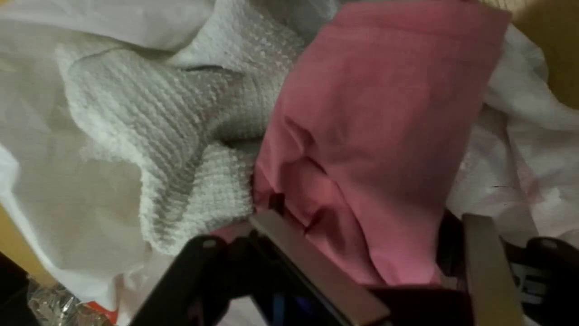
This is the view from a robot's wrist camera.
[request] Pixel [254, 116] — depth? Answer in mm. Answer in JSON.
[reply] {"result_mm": 161}
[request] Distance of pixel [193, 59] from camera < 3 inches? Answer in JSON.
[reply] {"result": false}
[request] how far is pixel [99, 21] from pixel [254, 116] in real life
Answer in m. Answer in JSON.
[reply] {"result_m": 0.077}
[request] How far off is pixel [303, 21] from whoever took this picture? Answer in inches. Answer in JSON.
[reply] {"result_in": 6.0}
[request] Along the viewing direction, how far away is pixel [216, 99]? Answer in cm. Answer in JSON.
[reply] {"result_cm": 15.3}
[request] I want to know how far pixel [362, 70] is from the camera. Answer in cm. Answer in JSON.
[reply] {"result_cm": 12.4}
